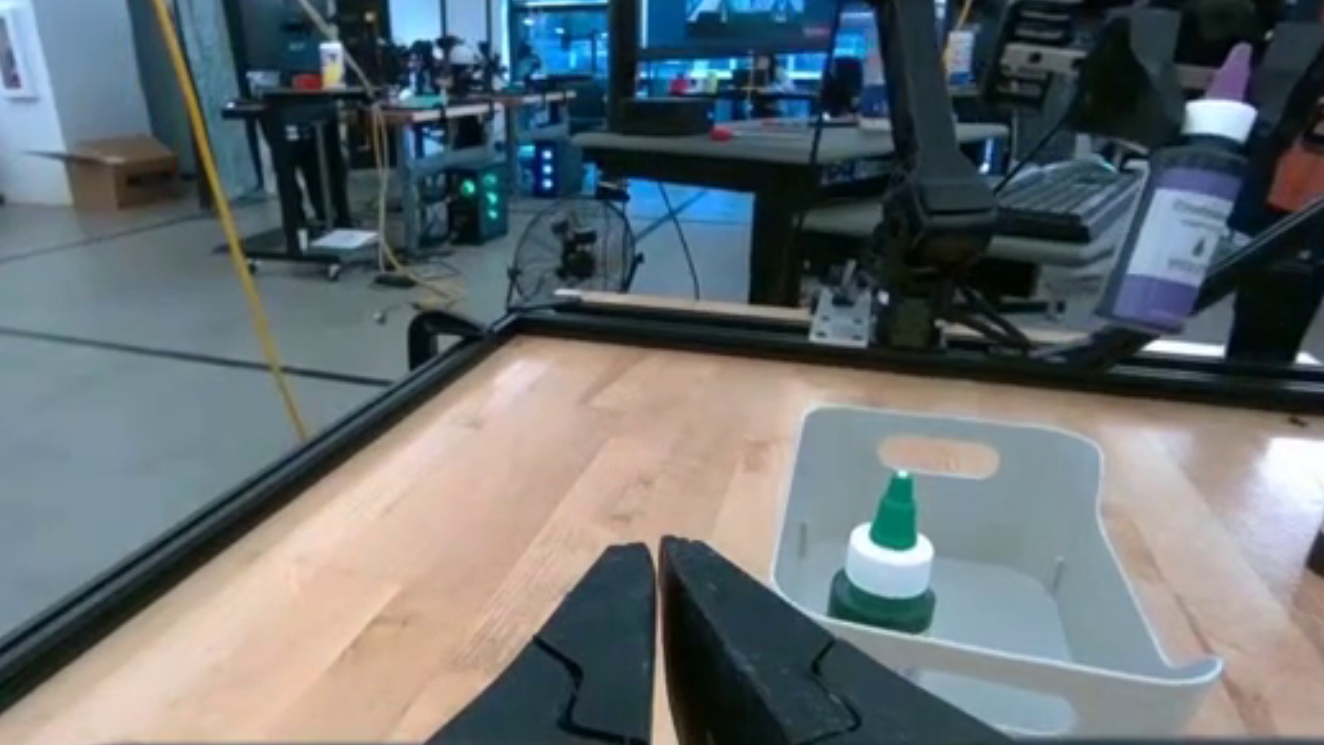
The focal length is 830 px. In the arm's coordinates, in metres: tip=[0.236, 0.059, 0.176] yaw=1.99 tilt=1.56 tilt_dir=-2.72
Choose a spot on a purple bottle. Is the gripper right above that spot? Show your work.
Purple bottle: at (1194, 180)
Where the gripper would land: below the image
Gap right in the image ≈ 0.247 m
Gap up in the image ≈ 0.258 m
Image right, in the arm's axes = (cos(yaw), sin(yaw)) = (cos(1.99), sin(1.99)) = (-0.407, 0.913)
Image up, in the arm's axes = (-sin(yaw), cos(yaw)) = (-0.913, -0.407)
Move = gap right × image right + gap up × image up = 0.247 × (-0.407, 0.913) + 0.258 × (-0.913, -0.407) = (-0.336, 0.121) m
Goal = tip + move = (0.236, 0.059) + (-0.336, 0.121) = (-0.100, 0.180) m
Distance to move = √((-0.336)² + 0.121²) = 0.357 m
Lined up (within 0.02 m)? 0.357 ≥ 0.02, so no
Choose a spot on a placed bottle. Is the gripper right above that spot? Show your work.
Placed bottle: at (882, 595)
Where the gripper would land: below the image
Gap right in the image ≈ 0.095 m
Gap up in the image ≈ 0.145 m
Image right, in the arm's axes = (cos(yaw), sin(yaw)) = (cos(1.99), sin(1.99)) = (-0.407, 0.913)
Image up, in the arm's axes = (-sin(yaw), cos(yaw)) = (-0.913, -0.407)
Move = gap right × image right + gap up × image up = 0.095 × (-0.407, 0.913) + 0.145 × (-0.913, -0.407) = (-0.171, 0.028) m
Goal = tip + move = (0.236, 0.059) + (-0.171, 0.028) = (0.065, 0.087) m
Distance to move = √((-0.171)² + 0.028²) = 0.173 m
Lined up (within 0.02 m)? 0.173 ≥ 0.02, so no
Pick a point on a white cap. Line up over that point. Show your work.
White cap: at (1217, 116)
Where the gripper would land: below the image
Gap right in the image ≈ 0.254 m
Gap up in the image ≈ 0.263 m
Image right, in the arm's axes = (cos(yaw), sin(yaw)) = (cos(1.99), sin(1.99)) = (-0.407, 0.913)
Image up, in the arm's axes = (-sin(yaw), cos(yaw)) = (-0.913, -0.407)
Move = gap right × image right + gap up × image up = 0.254 × (-0.407, 0.913) + 0.263 × (-0.913, -0.407) = (-0.343, 0.125) m
Goal = tip + move = (0.236, 0.059) + (-0.343, 0.125) = (-0.107, 0.184) m
Distance to move = √((-0.343)² + 0.125²) = 0.365 m
Already lined up (within 0.02 m)? 0.365 ≥ 0.02, so no
